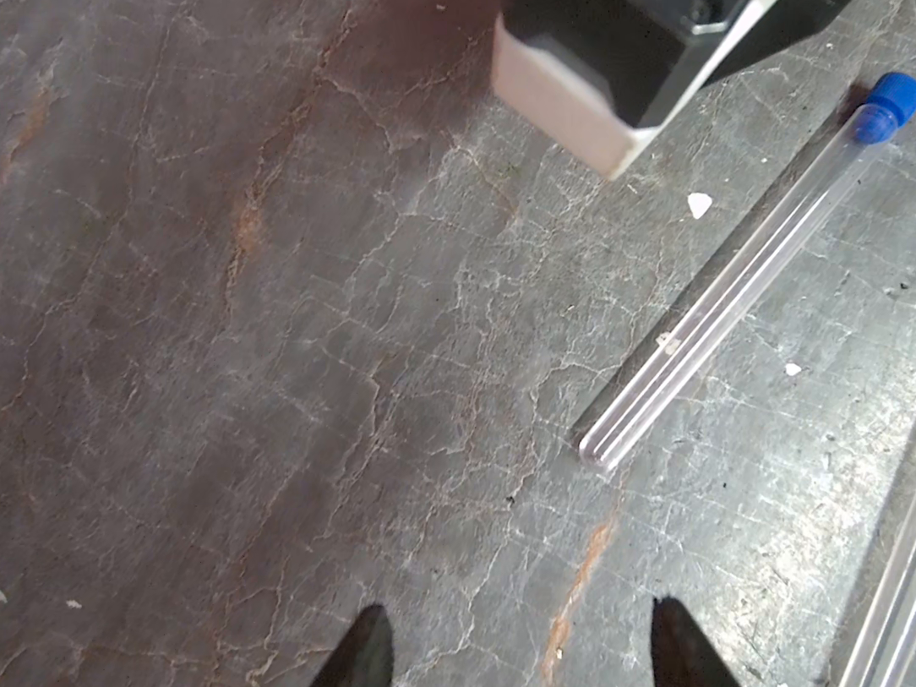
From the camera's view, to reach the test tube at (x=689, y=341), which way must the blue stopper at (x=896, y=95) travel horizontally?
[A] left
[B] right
[A] left

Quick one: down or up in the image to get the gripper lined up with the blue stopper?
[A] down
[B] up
[B] up

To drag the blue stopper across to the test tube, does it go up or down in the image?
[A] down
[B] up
[A] down

